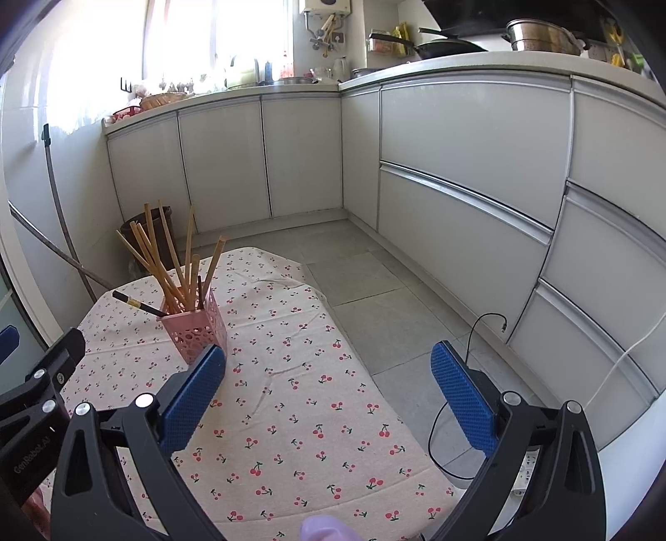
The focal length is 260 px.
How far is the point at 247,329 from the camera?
0.403 meters

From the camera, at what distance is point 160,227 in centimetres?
88.0

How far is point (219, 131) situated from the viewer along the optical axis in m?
0.979

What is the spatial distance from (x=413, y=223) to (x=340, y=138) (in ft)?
2.199

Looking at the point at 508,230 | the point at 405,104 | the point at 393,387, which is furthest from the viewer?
the point at 405,104

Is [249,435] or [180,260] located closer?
[249,435]

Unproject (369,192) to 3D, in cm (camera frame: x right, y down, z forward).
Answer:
(18.3, -36.8, 108.9)

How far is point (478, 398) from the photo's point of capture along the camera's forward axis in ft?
0.211

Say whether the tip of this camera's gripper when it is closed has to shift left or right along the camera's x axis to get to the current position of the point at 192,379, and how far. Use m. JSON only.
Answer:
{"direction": "left", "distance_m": 0.050}

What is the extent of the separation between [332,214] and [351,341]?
2.901ft

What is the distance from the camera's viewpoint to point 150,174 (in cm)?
94.4

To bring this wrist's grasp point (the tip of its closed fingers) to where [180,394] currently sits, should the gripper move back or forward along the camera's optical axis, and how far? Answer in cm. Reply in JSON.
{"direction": "back", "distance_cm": 6.0}

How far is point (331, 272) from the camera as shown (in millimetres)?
1026

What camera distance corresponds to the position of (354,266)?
105.5 cm

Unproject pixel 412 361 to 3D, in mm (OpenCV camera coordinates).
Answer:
(228, 233, 642)

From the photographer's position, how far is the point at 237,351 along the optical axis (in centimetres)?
36.6

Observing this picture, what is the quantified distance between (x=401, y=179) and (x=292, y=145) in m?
0.606

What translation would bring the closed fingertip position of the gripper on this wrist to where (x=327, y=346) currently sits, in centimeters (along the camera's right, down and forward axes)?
(-0.2, 7.0, 24.3)

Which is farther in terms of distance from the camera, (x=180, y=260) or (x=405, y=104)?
(x=180, y=260)

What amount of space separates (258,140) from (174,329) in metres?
1.062

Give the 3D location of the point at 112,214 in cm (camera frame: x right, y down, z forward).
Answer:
(-102.3, -28.9, 87.0)

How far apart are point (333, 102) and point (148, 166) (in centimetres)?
96.4

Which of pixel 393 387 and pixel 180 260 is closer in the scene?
pixel 393 387

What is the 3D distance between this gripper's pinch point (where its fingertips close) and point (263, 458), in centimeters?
20.8

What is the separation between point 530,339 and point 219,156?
1.356 m

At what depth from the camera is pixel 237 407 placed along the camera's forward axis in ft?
0.929

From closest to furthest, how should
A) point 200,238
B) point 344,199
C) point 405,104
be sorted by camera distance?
1. point 405,104
2. point 200,238
3. point 344,199
